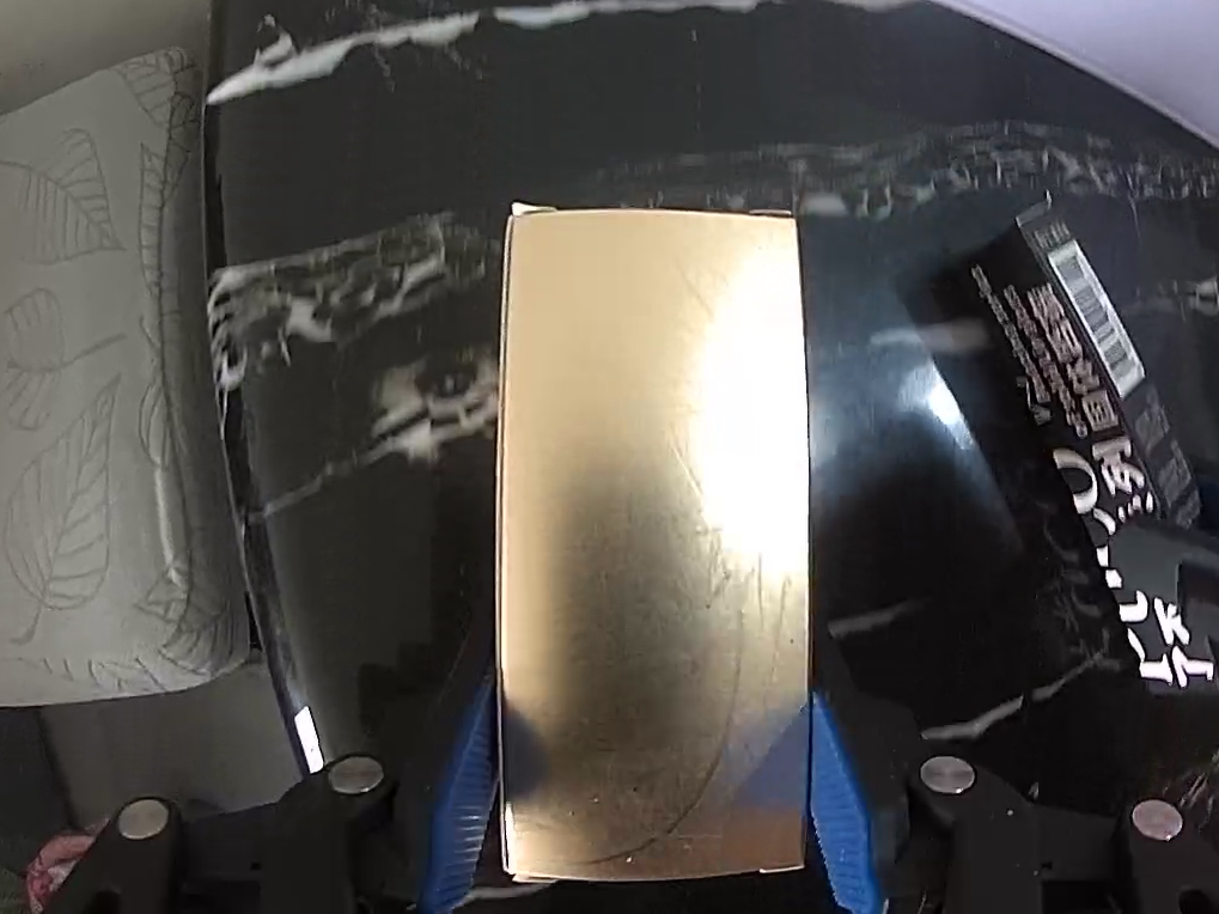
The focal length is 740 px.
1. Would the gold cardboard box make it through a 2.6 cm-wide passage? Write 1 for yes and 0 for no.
0
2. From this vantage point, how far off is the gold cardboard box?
About 9.5 cm.
